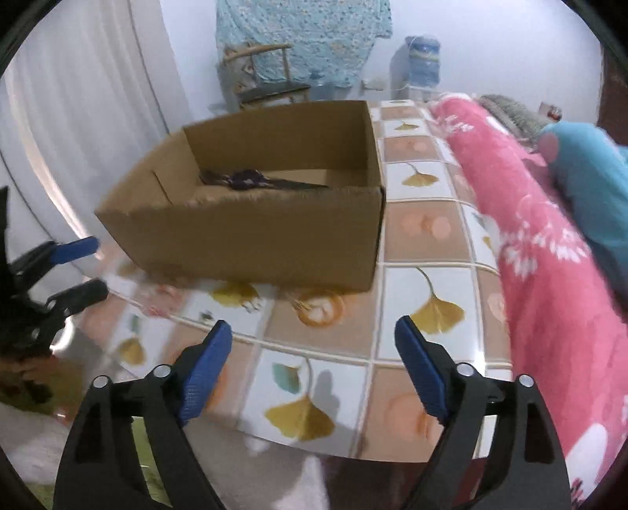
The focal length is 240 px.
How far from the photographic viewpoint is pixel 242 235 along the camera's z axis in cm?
17.9

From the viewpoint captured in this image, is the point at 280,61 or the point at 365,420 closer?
the point at 365,420

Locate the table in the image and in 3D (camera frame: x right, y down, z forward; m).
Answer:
(428, 239), at (0.125, -0.023, 0.238)

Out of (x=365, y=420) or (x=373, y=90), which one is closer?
(x=365, y=420)

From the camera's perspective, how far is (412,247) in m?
0.238

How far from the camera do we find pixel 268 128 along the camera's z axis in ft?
1.029

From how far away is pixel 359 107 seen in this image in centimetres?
26.9

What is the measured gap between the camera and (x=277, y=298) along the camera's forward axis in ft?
0.745

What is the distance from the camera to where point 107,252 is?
1.035 feet

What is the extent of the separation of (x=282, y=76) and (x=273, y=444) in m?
2.092

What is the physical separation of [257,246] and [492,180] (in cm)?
35.8

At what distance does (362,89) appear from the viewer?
1508 millimetres

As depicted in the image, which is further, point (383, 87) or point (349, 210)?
point (383, 87)

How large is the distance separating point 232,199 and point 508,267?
297 mm

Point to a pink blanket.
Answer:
(549,251)

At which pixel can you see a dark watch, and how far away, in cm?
(247, 178), 34.0 cm

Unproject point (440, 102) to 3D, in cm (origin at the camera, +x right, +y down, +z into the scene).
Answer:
(37.1, -45.7, 51.2)

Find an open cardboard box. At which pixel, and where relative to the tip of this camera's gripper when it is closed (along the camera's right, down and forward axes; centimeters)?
(254, 243), offset (-4.6, -5.0, 5.6)

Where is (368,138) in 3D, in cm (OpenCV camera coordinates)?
(6.7, -14.4, 25.4)

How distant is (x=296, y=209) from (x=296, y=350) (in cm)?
11.6

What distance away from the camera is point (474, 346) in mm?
159
